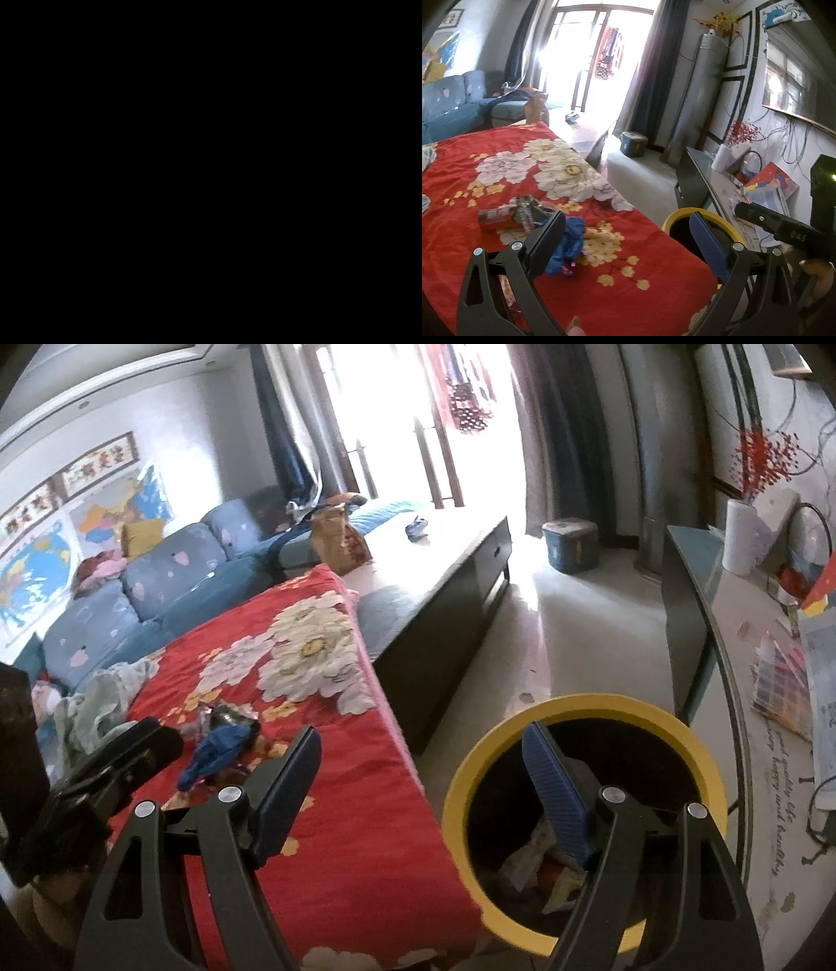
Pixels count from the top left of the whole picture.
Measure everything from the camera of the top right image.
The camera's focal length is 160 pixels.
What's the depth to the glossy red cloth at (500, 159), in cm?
31.0cm.
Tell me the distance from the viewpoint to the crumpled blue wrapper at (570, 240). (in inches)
6.3in.
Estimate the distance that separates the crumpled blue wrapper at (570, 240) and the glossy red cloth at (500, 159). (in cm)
32.2cm.
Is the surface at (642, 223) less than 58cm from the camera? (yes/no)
Yes.
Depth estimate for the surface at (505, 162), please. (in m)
0.311m.
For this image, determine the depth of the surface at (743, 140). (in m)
0.876m.
